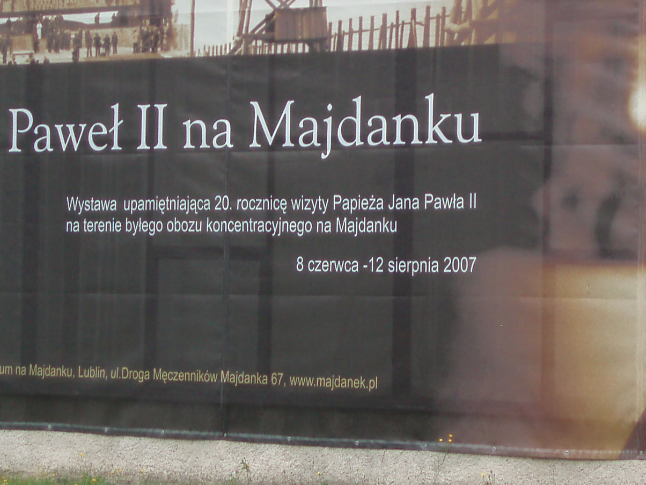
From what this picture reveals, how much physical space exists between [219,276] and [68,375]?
1552 mm

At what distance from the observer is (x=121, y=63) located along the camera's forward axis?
10.2 m

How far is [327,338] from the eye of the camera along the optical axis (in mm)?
9475

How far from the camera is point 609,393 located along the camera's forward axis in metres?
8.61

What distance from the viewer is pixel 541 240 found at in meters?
8.82

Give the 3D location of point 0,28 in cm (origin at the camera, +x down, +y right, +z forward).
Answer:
(-179, -267, 1073)

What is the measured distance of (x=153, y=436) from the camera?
10.0 metres

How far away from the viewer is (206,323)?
9.88 m

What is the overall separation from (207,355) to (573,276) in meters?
2.96

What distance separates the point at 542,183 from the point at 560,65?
2.79 ft

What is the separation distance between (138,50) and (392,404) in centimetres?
350

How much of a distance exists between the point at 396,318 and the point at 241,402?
1.43 metres

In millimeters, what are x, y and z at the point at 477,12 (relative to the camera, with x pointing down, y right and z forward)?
(-1677, 1126, 9074)

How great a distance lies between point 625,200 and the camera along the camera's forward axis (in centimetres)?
861

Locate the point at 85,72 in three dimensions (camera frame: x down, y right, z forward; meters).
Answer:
(-1.38, -1.91, 10.37)

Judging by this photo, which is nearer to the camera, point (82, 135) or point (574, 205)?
point (574, 205)

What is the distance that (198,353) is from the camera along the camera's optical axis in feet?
32.4

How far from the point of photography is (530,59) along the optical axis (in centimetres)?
889

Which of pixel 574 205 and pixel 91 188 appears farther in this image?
pixel 91 188

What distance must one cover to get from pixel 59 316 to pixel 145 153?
1509 millimetres
